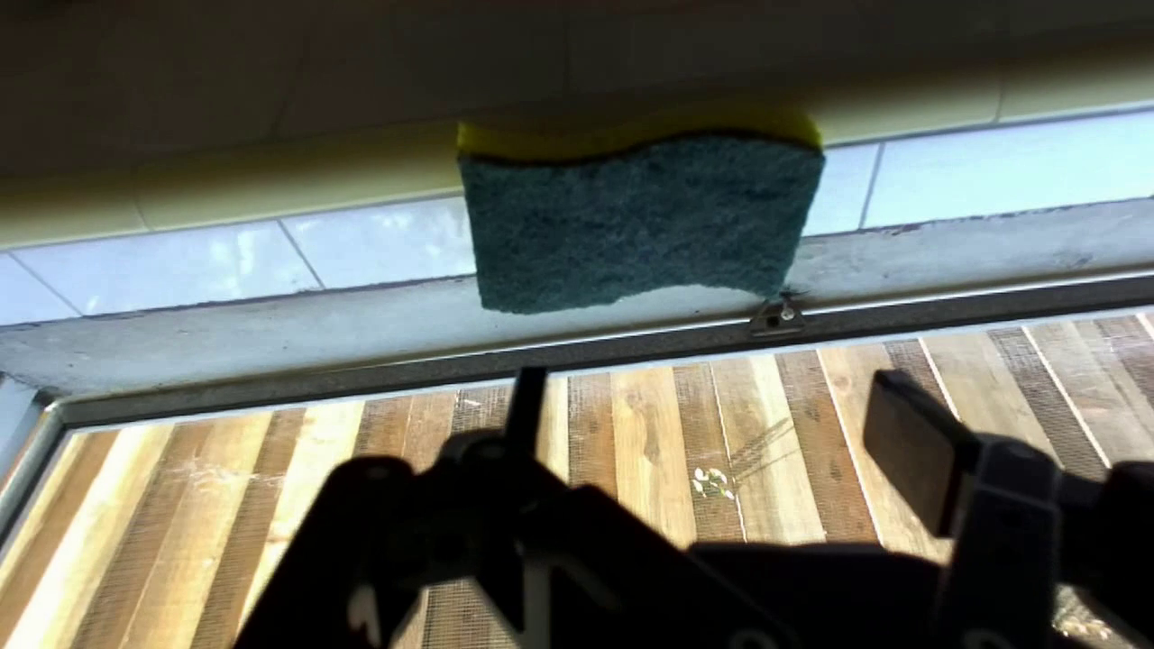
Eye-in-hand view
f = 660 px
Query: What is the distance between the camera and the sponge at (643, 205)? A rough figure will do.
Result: 23 cm
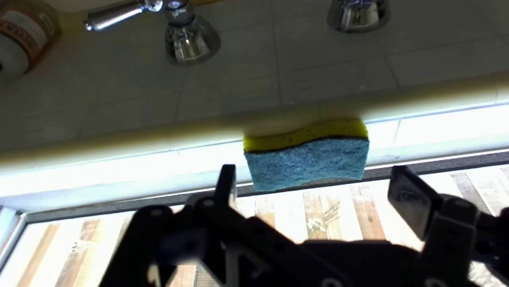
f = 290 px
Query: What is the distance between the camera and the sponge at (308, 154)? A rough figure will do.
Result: 28 cm
